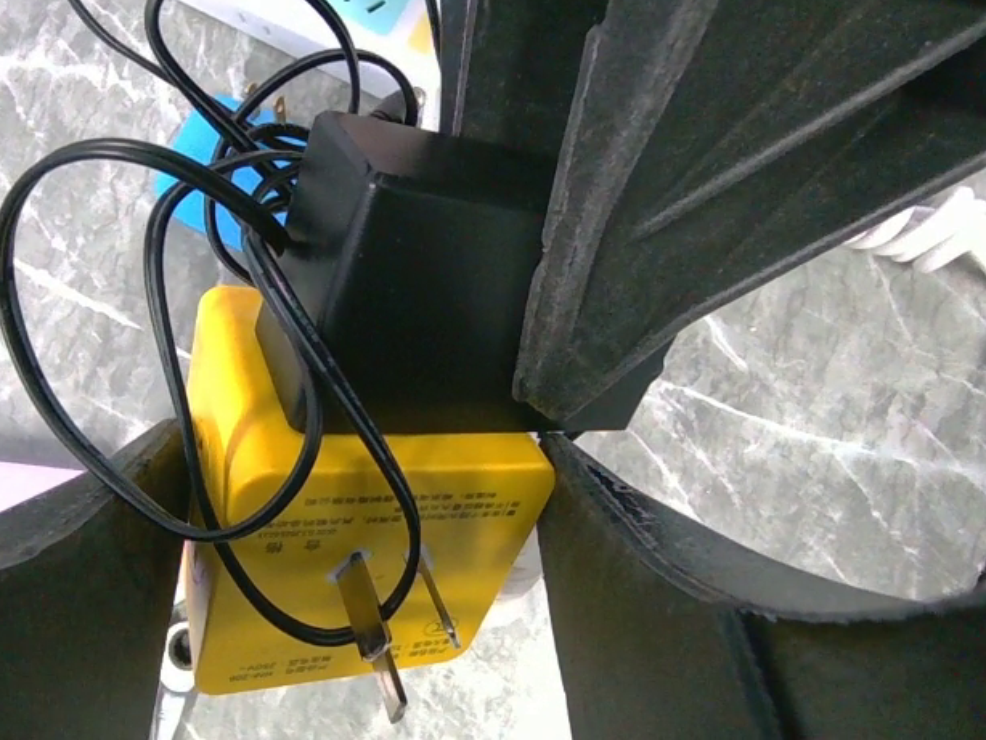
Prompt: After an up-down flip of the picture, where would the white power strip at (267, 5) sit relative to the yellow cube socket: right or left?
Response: left

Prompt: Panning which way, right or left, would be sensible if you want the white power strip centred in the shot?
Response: left

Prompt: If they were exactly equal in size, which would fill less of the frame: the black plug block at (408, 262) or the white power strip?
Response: the white power strip

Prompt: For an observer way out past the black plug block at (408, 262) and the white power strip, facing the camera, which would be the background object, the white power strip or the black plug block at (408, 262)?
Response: the black plug block

